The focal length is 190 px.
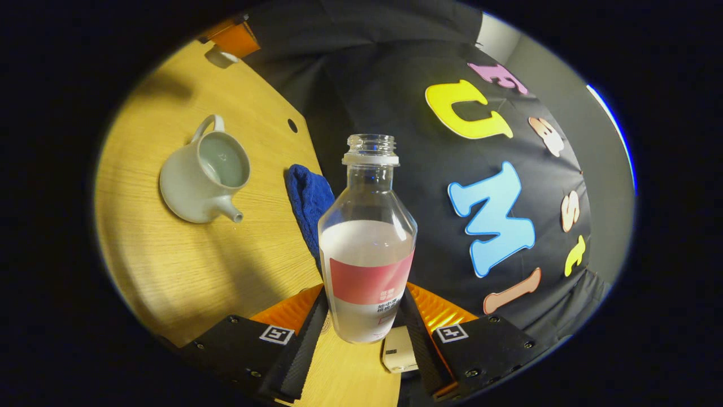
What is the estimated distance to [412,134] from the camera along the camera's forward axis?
54.7cm

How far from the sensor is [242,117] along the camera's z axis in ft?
1.023

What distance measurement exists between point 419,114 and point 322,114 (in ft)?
1.203

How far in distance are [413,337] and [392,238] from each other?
0.237 feet

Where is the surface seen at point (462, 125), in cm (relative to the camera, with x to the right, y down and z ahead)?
(36.1, -33.6, 51.9)

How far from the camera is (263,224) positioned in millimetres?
267

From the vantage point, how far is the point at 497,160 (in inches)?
19.78

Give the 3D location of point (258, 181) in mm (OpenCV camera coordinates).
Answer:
(-193, -57, 298)

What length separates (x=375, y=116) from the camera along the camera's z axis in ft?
1.882

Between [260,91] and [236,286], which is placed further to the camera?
[260,91]

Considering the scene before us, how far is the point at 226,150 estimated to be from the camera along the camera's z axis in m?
0.129

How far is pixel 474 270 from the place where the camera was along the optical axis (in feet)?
1.598

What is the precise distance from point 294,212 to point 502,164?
69.1 cm

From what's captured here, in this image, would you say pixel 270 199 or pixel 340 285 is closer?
pixel 340 285

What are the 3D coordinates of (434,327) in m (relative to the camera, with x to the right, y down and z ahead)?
(0.038, 0.071, 0.071)

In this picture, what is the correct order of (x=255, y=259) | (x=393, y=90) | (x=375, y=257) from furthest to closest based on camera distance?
(x=393, y=90)
(x=255, y=259)
(x=375, y=257)

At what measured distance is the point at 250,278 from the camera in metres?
0.190

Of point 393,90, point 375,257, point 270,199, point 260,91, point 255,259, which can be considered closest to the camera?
point 375,257

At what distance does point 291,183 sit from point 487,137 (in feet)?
2.202

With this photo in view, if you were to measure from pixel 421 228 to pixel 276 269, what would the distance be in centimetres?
42.5

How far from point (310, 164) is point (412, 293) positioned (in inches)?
21.40

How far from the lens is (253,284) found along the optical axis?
0.189 meters

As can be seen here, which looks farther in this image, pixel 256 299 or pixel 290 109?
pixel 290 109
